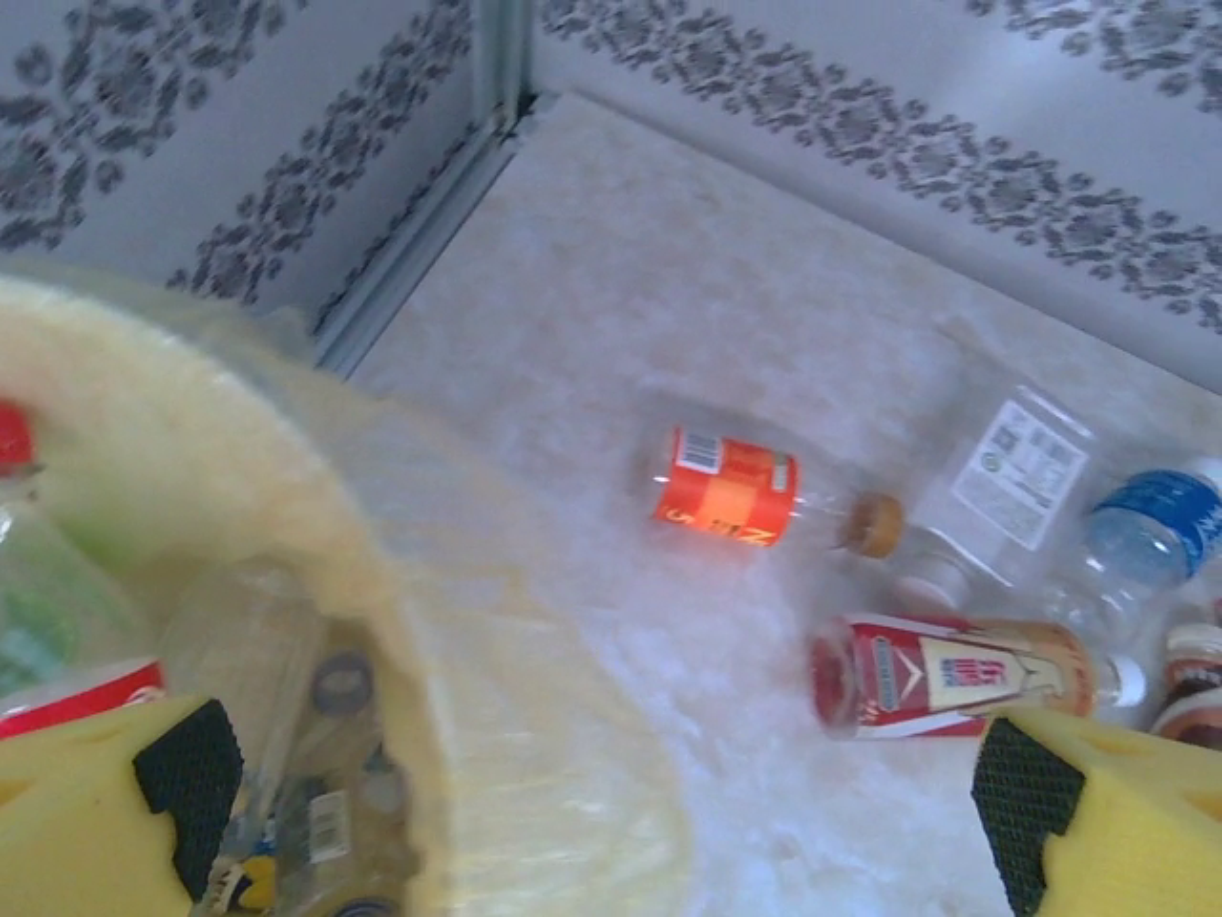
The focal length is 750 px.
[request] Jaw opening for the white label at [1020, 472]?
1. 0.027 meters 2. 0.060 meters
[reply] 2
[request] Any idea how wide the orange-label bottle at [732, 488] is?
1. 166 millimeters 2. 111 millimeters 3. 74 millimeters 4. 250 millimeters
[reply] 3
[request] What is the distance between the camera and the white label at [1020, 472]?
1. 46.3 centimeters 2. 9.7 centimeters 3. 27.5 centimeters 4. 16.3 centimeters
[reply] 1
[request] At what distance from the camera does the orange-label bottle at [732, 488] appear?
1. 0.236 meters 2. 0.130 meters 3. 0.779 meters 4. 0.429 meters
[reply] 4
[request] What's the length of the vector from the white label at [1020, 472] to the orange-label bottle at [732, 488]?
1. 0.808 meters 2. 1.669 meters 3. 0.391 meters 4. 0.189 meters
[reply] 4
